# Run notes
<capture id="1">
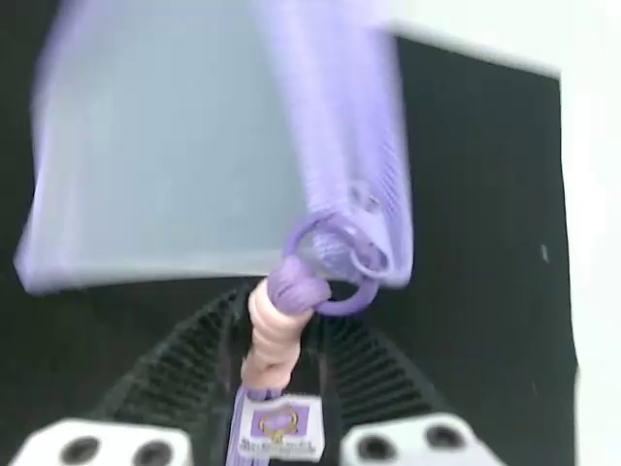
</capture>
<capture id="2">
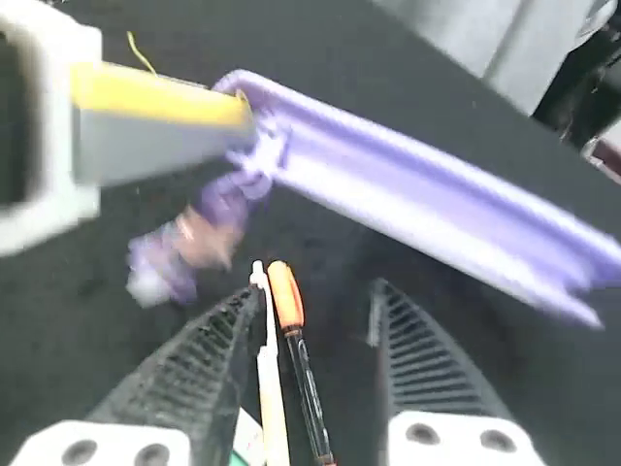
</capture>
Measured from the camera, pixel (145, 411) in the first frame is 83 millimetres away.
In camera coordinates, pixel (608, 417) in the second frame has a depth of 270 millimetres.
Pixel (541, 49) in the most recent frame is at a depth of 704 millimetres.
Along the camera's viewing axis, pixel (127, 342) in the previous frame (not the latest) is 225 millimetres out.
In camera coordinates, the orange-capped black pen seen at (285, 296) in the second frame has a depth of 260 millimetres.
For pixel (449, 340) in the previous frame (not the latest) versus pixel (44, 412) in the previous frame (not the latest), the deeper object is pixel (449, 340) in the previous frame (not the latest).
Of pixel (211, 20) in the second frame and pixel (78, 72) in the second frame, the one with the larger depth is pixel (211, 20) in the second frame.
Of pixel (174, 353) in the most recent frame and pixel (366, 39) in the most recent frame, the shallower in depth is pixel (174, 353) in the most recent frame.
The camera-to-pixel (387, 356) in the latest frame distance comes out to 95 millimetres.
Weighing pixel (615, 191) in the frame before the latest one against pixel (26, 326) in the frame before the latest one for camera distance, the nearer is pixel (26, 326) in the frame before the latest one.
